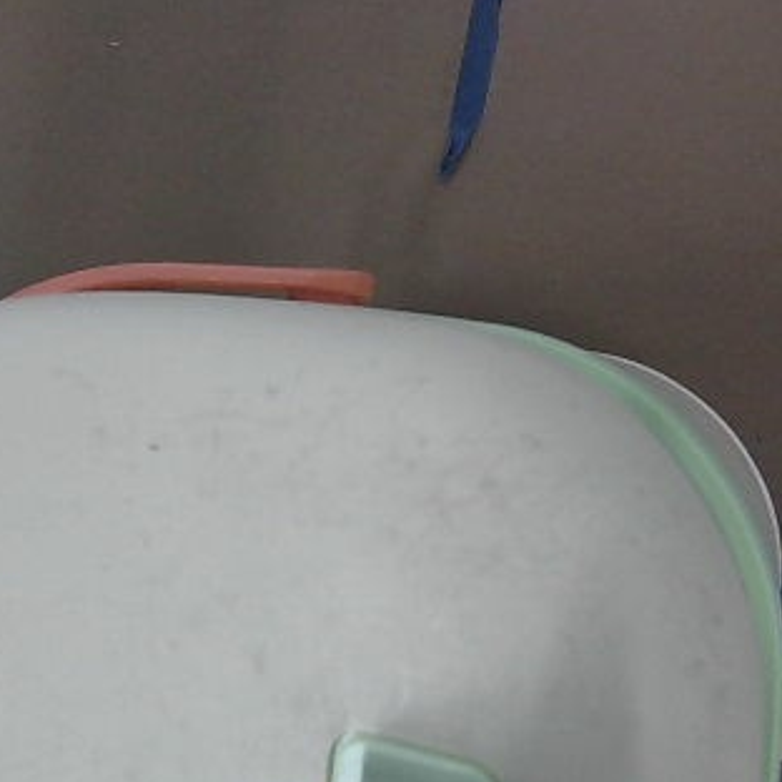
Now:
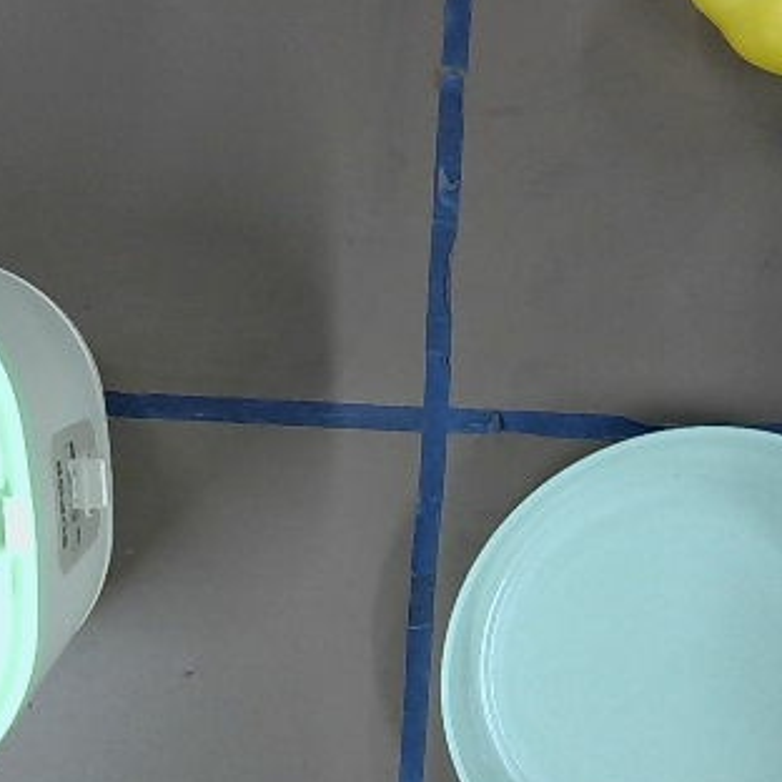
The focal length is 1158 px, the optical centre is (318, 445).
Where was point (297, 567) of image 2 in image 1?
out of view
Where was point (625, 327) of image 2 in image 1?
out of view
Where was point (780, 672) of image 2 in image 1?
out of view
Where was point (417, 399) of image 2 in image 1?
out of view
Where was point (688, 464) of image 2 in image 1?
out of view
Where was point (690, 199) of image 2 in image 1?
out of view
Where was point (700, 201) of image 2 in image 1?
out of view
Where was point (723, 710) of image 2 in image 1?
out of view
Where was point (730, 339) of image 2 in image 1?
out of view
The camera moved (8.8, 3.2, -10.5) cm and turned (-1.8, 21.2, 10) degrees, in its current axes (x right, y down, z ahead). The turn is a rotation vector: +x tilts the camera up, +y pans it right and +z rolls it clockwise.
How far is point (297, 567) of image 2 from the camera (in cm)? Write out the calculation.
Match in image 1: out of view, so can't triangulate
Depth ≈ 47.3 cm
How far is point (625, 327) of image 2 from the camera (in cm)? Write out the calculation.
Match in image 1: out of view, so can't triangulate
Depth ≈ 45.7 cm
